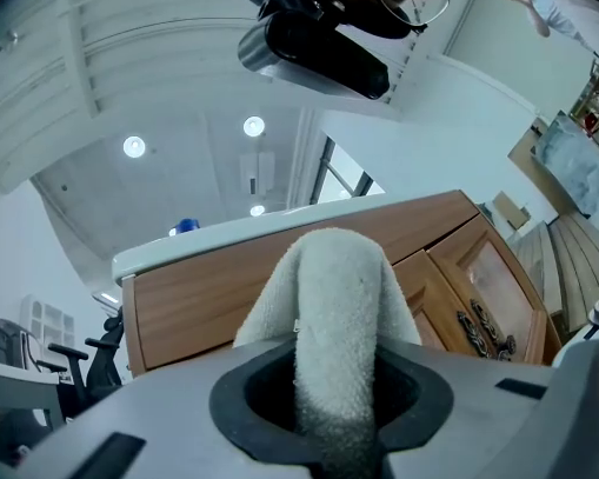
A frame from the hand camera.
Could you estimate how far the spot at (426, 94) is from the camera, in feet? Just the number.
6.0

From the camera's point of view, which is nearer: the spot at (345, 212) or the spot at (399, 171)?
spot at (345, 212)

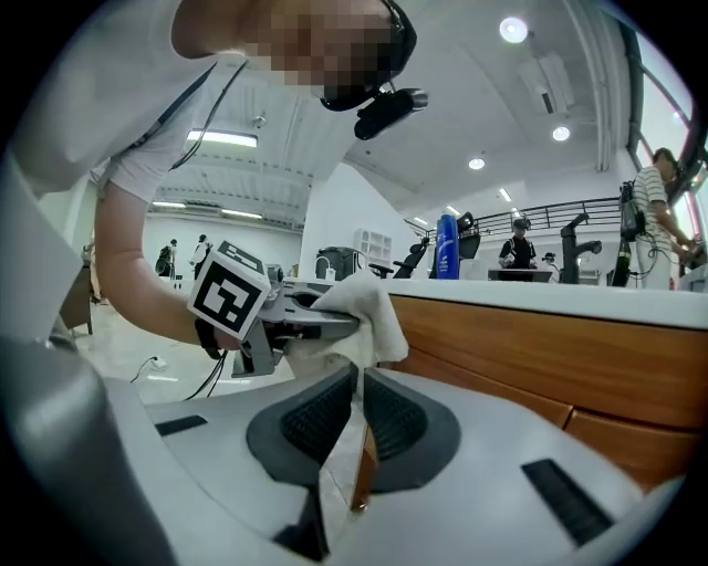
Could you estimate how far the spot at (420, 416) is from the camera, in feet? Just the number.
0.2

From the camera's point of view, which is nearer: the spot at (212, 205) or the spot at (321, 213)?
spot at (321, 213)

